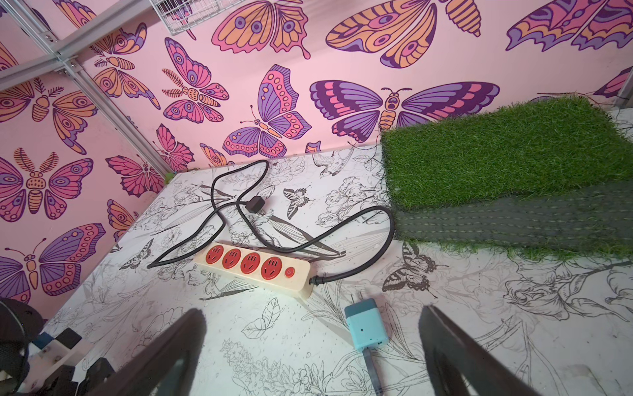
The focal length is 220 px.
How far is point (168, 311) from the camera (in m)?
0.406
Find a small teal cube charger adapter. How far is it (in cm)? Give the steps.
Pixel: (365, 326)
Edges: (349, 331), (382, 319)
Apparent span = sqrt((382 - 349)**2 + (331 - 319)**2) = 35 px
True span ~ 4.1 cm
Distance = focal length * true span / apparent span = 220 * 4.1 / 35 = 25.8 cm
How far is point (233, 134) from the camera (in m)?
0.663
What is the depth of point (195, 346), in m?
0.090
